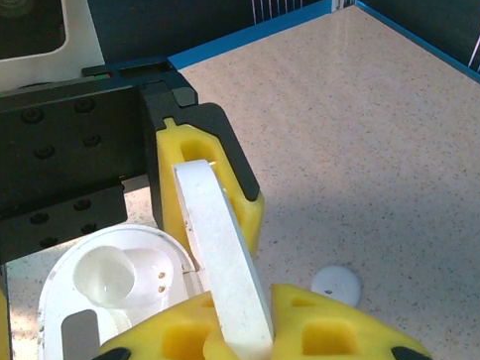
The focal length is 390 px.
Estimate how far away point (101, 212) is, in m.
0.164
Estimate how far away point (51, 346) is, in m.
0.094
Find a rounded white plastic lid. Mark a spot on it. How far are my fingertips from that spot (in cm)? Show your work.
Where the fingertips would meet: pixel (260, 304), depth ~ 9.3 cm
Rounded white plastic lid: pixel (336, 285), depth ~ 38.7 cm
Forward = object depth - fingertip depth = 38.7 - 9.3 = 29.4 cm
Right of the fingertips ~ 8.1 cm
Down from the fingertips ~ 9.0 cm
Distance = sqrt(forward**2 + right**2 + down**2) = sqrt(29.4**2 + 8.1**2 + 9.0**2) = 31.8 cm
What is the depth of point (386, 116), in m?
0.567
